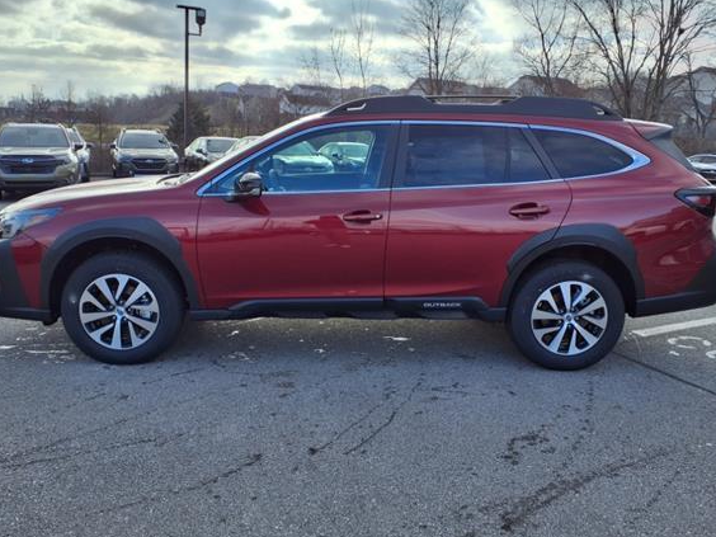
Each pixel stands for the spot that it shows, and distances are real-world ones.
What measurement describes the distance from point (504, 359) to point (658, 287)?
3.77ft

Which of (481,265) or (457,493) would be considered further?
(481,265)

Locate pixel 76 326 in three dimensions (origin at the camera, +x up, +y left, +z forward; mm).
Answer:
(-401, 1931, 4213)

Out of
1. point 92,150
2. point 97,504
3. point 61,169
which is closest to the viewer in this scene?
point 97,504

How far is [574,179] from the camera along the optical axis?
4220 millimetres

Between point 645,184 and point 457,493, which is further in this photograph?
point 645,184

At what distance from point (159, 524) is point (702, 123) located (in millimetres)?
60834

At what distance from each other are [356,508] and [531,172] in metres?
2.56

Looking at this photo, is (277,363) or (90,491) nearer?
(90,491)

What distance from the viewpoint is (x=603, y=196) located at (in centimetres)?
418

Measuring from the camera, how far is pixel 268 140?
4238mm

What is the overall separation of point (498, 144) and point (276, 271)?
174cm

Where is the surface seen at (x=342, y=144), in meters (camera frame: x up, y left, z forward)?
(0.86, 0.11, 4.28)

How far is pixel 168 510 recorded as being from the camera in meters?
2.68

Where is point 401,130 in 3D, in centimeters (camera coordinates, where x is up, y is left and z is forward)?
(94, -30, 423)

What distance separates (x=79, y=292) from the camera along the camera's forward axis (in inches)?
164

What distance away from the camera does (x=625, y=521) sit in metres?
2.67

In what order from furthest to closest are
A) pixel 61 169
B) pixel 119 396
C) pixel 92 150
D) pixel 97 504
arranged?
pixel 92 150 > pixel 61 169 > pixel 119 396 > pixel 97 504

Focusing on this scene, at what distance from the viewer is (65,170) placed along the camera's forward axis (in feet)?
45.3

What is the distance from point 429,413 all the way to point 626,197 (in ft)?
6.46

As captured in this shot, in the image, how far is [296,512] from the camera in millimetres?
2684

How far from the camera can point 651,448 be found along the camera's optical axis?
329 cm

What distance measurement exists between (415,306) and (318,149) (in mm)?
1271
